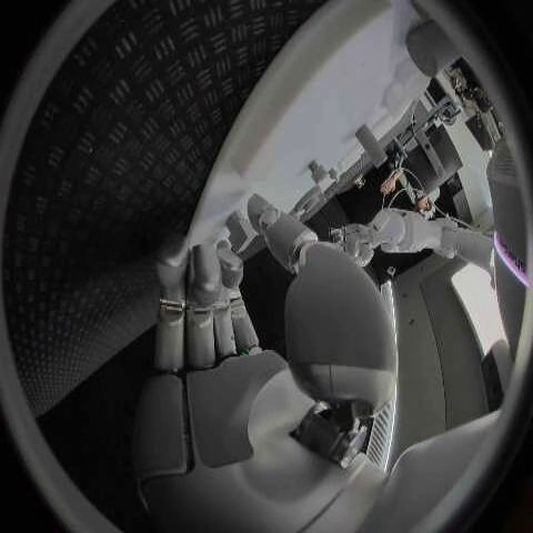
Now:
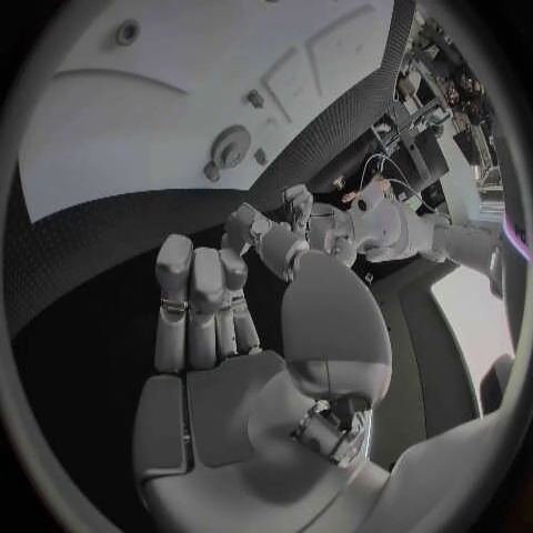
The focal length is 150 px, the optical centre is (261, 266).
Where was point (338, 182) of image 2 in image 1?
[358, 181]
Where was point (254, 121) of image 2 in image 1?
[324, 180]
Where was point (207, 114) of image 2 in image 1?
[306, 187]
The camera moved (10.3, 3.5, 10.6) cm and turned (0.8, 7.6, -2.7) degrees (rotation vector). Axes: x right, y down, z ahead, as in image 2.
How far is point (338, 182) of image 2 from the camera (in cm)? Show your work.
In image 1: (358, 181)
Lens distortion: too large to triangulate
Estimated depth ~ 152.7 cm
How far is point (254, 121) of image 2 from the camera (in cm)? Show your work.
In image 1: (324, 180)
Lens distortion: too large to triangulate
Estimated depth ~ 17.1 cm
